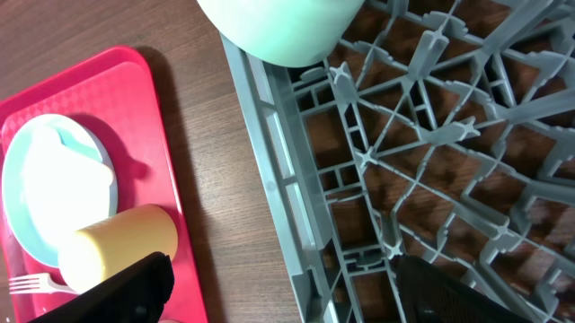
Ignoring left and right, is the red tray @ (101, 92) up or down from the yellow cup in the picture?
up

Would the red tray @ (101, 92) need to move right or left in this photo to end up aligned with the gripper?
right

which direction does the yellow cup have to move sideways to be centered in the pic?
right

